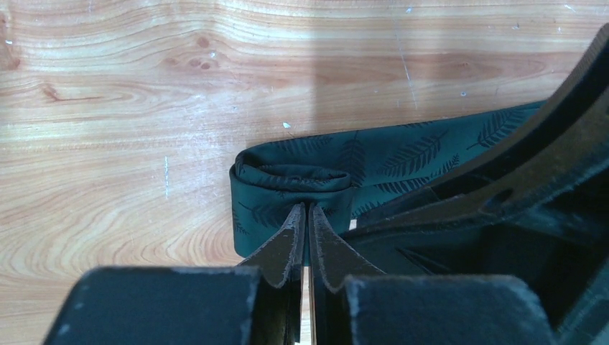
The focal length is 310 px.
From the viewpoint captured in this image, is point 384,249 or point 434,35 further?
point 434,35

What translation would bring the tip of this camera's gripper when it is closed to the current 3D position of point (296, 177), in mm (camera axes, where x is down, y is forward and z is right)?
(-16, 11, -6)

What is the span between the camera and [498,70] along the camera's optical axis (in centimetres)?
17.8

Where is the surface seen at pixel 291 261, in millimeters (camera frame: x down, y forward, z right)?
(23, 83, -5)

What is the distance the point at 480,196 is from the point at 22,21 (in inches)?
8.08

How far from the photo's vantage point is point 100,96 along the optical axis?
155mm

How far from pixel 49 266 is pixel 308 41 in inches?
7.47

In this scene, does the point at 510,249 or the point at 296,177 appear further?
the point at 296,177

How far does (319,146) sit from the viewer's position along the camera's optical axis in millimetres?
168

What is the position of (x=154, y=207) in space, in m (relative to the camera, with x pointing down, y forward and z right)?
(0.018, 0.172, -0.087)

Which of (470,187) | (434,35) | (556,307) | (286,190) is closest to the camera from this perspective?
(556,307)

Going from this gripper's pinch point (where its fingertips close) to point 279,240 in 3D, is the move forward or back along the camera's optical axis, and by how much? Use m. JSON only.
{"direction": "back", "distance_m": 0.050}

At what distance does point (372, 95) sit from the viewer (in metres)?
0.17

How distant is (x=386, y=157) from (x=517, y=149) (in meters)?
0.07

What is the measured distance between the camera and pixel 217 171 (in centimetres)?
17.2

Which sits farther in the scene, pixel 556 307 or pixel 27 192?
pixel 27 192

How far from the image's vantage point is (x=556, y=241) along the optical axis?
0.08m

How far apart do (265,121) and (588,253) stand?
14.0cm

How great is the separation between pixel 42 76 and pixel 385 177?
0.594 ft

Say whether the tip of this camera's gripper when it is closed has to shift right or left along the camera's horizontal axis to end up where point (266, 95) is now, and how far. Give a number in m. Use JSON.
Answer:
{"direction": "left", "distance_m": 0.022}

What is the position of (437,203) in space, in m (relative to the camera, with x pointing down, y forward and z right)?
(0.010, 0.106, 0.044)

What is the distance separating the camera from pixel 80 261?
17.5cm

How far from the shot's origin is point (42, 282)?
0.573ft

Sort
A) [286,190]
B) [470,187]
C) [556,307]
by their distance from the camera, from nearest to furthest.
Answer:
[556,307] < [470,187] < [286,190]

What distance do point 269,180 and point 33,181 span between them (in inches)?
4.97

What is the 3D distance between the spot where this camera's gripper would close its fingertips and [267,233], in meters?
0.02

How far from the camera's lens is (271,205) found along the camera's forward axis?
0.485 feet
